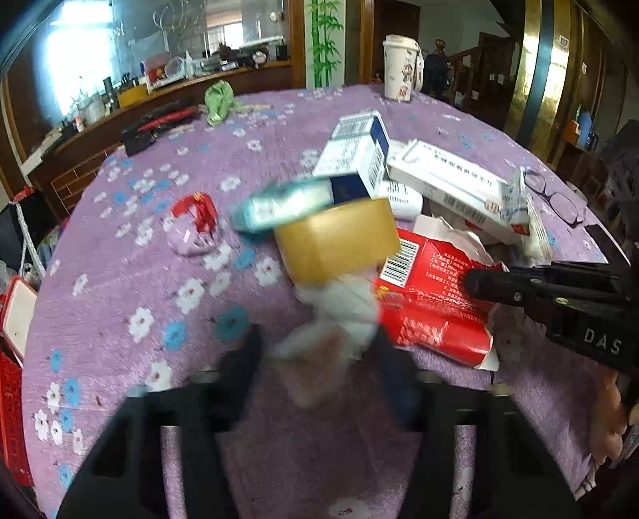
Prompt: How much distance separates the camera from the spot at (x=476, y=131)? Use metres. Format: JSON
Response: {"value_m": 0.383}

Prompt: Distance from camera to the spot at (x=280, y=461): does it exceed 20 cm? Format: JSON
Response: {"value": false}

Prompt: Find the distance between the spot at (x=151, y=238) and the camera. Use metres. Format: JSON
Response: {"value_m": 0.190}

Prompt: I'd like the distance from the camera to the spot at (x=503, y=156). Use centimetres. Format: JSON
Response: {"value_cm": 31.5}

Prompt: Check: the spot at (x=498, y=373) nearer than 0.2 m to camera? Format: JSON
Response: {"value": true}

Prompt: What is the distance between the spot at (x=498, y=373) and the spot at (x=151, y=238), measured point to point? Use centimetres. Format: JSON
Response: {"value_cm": 29.5}

